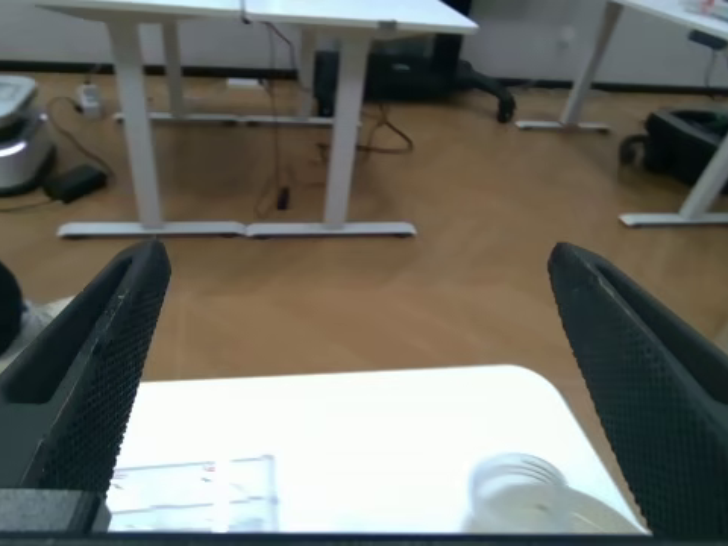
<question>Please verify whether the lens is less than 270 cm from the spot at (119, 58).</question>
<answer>Yes</answer>
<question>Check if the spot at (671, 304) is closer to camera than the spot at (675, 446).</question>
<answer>No</answer>
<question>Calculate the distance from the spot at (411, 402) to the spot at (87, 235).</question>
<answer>Around 153 cm</answer>
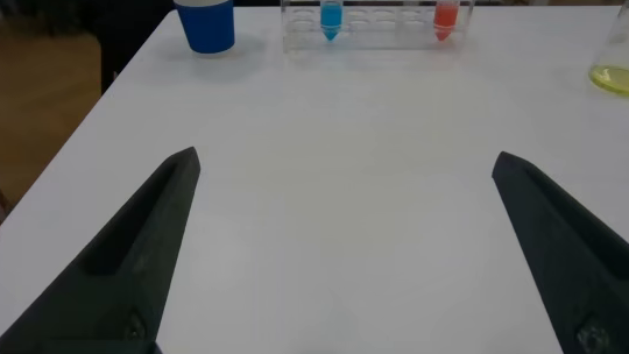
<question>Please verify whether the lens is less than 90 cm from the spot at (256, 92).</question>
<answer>Yes</answer>
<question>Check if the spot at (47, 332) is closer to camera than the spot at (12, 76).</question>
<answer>Yes</answer>
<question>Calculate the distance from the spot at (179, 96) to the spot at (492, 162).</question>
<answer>Around 33 cm</answer>
